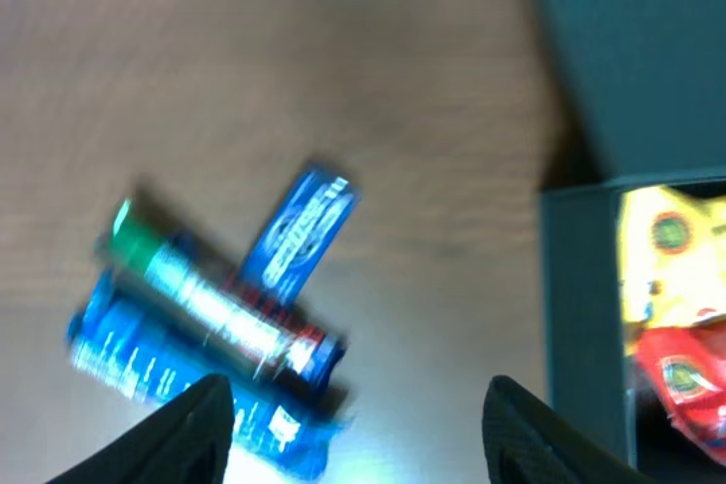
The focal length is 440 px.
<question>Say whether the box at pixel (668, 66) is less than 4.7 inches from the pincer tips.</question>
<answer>no</answer>
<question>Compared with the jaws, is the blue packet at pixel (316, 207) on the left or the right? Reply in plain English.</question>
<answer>I'm going with left.</answer>
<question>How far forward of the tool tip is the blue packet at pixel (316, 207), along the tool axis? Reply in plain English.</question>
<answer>It's 7.2 inches.</answer>
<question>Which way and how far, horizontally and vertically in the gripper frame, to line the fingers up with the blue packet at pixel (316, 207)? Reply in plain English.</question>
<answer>You'd move 0.9 inches to the left and 1.1 inches down.</answer>
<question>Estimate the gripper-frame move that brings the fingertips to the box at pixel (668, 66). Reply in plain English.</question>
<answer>The hand-frame displacement from the fingertips to the box at pixel (668, 66) is 7.5 inches to the right, 2.1 inches up and 8.4 inches forward.</answer>
